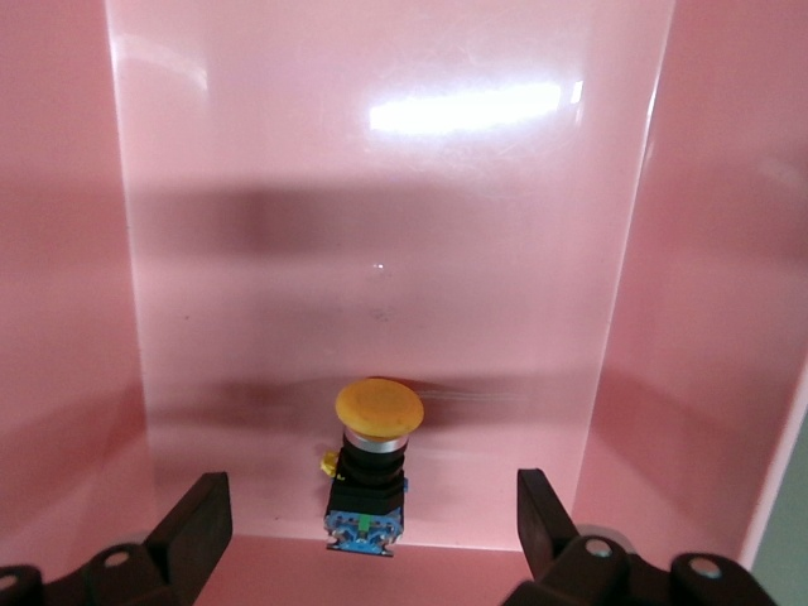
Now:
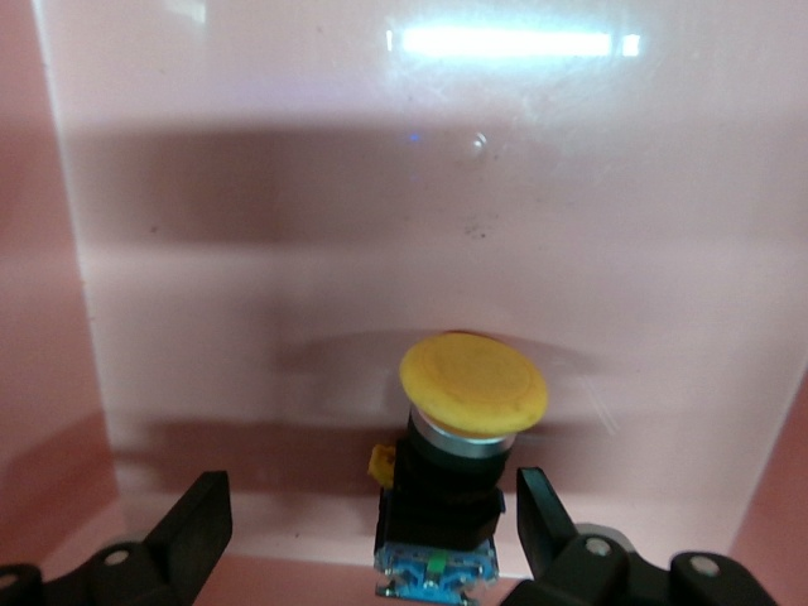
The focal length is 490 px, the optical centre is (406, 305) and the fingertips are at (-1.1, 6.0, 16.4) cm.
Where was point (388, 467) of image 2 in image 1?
[332, 464]
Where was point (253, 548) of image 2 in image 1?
[247, 528]
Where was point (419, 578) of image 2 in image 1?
[354, 536]
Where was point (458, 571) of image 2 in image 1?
[378, 530]
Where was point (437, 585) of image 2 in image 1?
[365, 540]
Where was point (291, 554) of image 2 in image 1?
[273, 533]
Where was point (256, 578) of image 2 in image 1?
[250, 550]
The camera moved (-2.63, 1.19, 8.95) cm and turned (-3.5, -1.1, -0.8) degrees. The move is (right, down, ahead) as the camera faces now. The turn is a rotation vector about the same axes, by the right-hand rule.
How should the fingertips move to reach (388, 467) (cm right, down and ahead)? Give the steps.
Match in image 1: (332, 464)
Lens distortion: small
Corrected for the turn = (332, 464) rotated by (3.5, 1.1, 0.8) degrees = (341, 430)
Disparity in x = 341 - 388 = -47 px
Pixels from centre = 341 - 406 = -65 px
Depth = (focal length * move right - pixels from centre * move ahead) / disparity = (490 * (-2.63) - (-65) * 8.95) / (-47) = (-1288.7 - (-581.75)) / (-47) = -706.95 / (-47) = 15.0 cm
Right of the camera = (x - centre x) * depth / focal length = (388 - 406) * 15.0 / 490 = -0.6 cm
Down from the camera = (y - centre y) * depth / focal length = (467 - 305) * 15.0 / 490 = 5.0 cm
From the fingertips = (right, down, depth) - fingertips = (-0.6, 5.0, 15.0) - (-1.1, 6.0, 16.4) = (0.5, -1.0, -1.4) cm
Would the fingertips close on that exact spot? maybe
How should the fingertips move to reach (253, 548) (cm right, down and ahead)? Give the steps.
Match in image 1: (247, 528)
Lens distortion: small
Corrected for the turn = (247, 528) rotated by (3.5, 1.1, 0.8) degrees = (258, 490)
Disparity in y = 490 - 548 = -58 px
Pixels from centre = 490 - 305 = 185 px
Depth = (focal length * move down - pixels from centre * move ahead) / disparity = (490 * 1.19 - 185 * 8.95) / (-58) = (583.1 - 1655.75) / (-58) = -1072.65 / (-58) = 18.5 cm
Right of the camera = (x - centre x) * depth / focal length = (253 - 406) * 18.5 / 490 = -5.8 cm
Down from the camera = (y - centre y) * depth / focal length = (548 - 305) * 18.5 / 490 = 9.2 cm
From the fingertips = (right, down, depth) - fingertips = (-5.8, 9.2, 18.5) - (-1.1, 6.0, 16.4) = (-4.7, 3.2, 2.1) cm
Would the fingertips close on that exact spot? no
